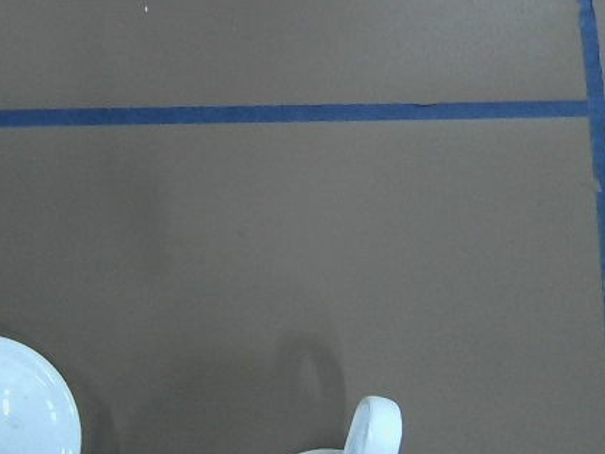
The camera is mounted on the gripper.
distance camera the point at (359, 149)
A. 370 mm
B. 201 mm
A

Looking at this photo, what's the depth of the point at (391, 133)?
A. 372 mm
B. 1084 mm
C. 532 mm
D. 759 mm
A

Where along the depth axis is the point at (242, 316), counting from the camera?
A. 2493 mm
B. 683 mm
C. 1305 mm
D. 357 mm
D

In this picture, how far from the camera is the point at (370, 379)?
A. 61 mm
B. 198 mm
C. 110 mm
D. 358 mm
D

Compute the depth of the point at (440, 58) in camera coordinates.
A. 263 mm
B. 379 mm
B

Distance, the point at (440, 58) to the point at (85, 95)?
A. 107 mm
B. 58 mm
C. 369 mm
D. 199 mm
D

